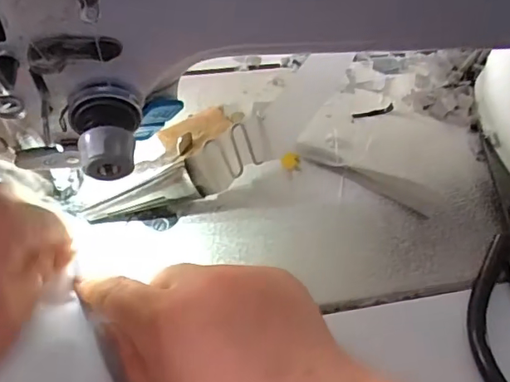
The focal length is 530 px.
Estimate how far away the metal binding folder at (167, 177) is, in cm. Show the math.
Opposite edges: (89, 224), (244, 124)
Real span ≈ 10.0 cm
Span in the image = sqrt((244 - 89)^2 + (224 - 124)^2) = 184 px
Depth = focal length * real span / span in the image = 530 * 10.0 / 184 = 28.8 cm
